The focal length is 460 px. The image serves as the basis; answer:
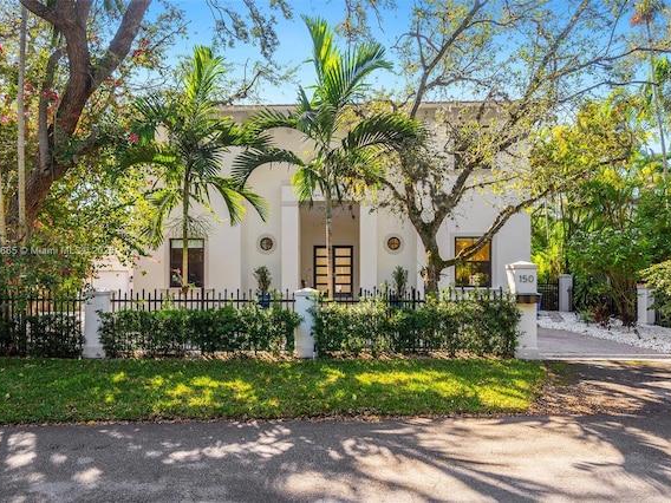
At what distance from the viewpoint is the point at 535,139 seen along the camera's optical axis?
9.00 meters

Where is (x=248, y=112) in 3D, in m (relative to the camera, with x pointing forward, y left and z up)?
(14.89, 2.82, 4.51)

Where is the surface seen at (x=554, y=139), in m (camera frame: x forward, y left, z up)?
(9.11, -4.39, 2.24)

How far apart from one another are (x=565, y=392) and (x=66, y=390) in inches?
263

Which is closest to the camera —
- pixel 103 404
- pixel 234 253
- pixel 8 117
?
pixel 103 404

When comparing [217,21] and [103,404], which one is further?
[217,21]

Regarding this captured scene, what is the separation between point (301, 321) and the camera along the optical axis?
7868 millimetres

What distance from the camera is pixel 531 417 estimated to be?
5.33 meters

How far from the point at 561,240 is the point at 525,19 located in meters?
10.1

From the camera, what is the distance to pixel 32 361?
24.9ft

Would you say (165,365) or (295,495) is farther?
(165,365)

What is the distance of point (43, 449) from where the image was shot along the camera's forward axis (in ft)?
14.6

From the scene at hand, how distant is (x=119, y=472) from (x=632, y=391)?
6.36m

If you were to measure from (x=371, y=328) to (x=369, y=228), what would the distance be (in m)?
7.72

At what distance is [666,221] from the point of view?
465 inches

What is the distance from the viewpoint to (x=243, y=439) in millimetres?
4688

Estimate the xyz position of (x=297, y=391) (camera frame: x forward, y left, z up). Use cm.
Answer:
(601, 50, -184)

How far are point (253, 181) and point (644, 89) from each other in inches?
470

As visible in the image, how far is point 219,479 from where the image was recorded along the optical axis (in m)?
3.81

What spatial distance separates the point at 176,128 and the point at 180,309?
324cm

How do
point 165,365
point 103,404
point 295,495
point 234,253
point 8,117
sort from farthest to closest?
point 234,253 > point 8,117 > point 165,365 > point 103,404 > point 295,495

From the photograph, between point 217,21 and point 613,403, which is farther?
point 217,21

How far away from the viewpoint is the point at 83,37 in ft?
25.3
